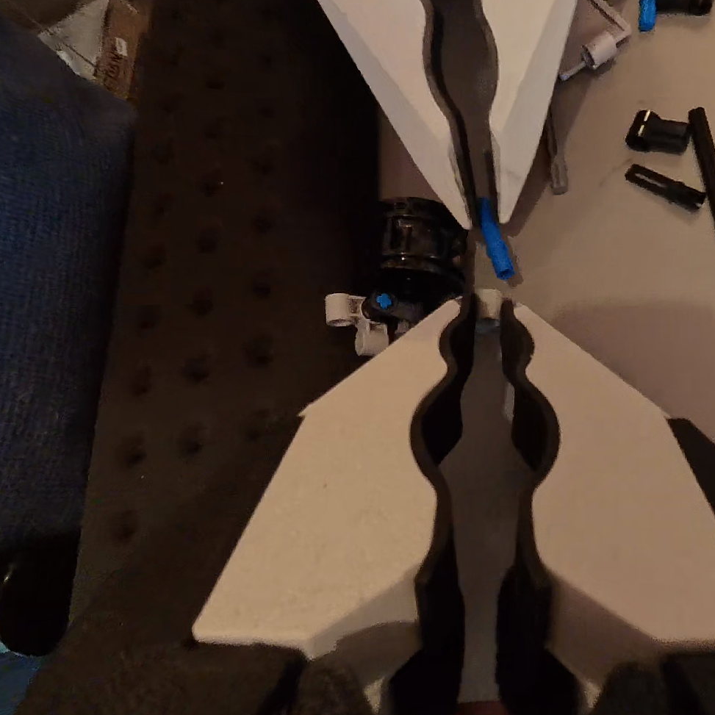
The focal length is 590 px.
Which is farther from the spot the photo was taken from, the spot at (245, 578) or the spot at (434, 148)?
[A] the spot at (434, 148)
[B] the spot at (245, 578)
A
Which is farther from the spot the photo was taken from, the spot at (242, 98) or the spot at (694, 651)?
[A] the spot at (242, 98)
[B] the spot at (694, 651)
A
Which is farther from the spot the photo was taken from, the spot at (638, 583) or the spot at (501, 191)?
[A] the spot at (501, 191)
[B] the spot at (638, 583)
A
